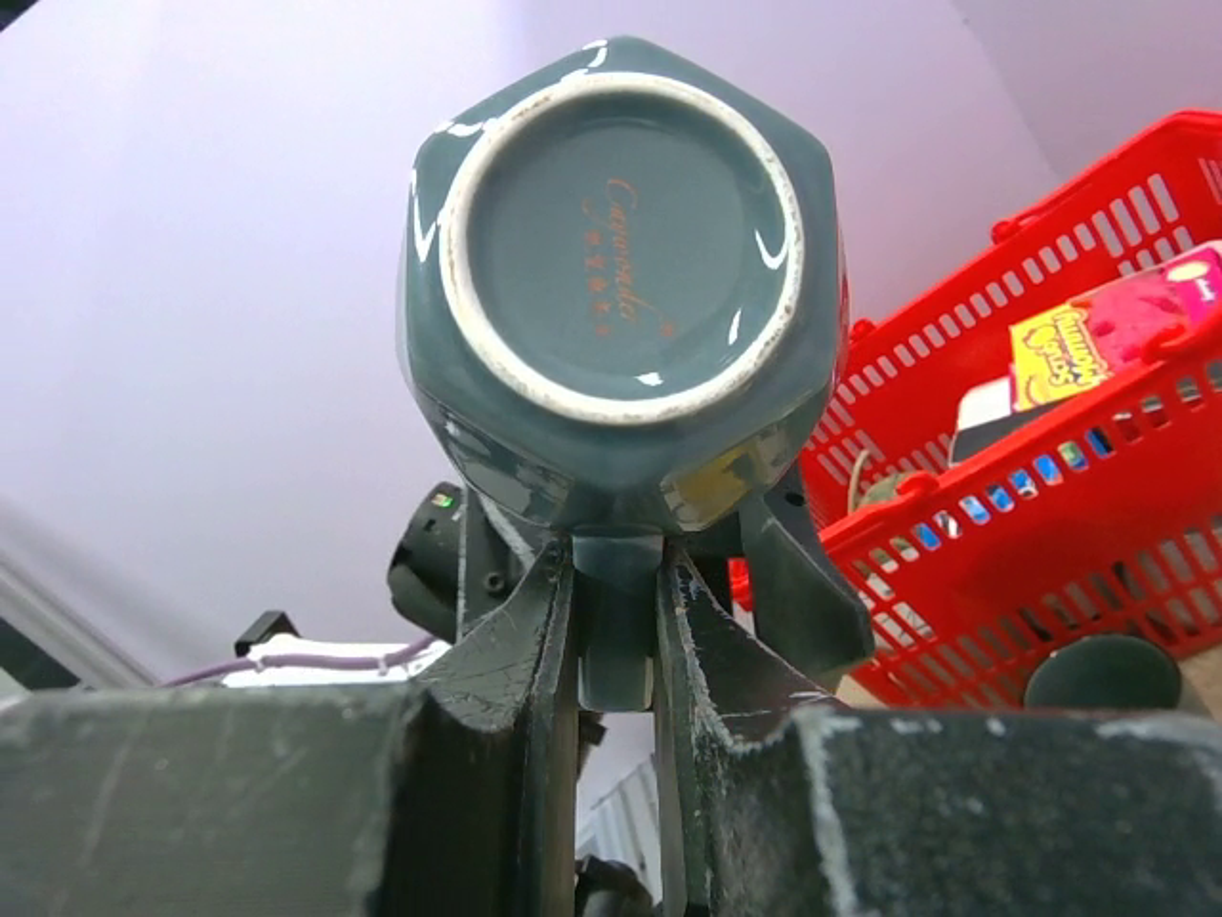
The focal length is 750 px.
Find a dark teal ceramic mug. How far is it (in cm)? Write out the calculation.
Location: (625, 306)
Edge pixels: (624, 39), (624, 535)
Apparent span = 535 - 39 = 496 px
Real span ~ 6.9 cm
Depth = focal length * real span / apparent span = 750 * 6.9 / 496 = 10.4 cm
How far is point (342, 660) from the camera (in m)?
0.43
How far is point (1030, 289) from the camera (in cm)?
65.9
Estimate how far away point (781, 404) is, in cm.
9.8
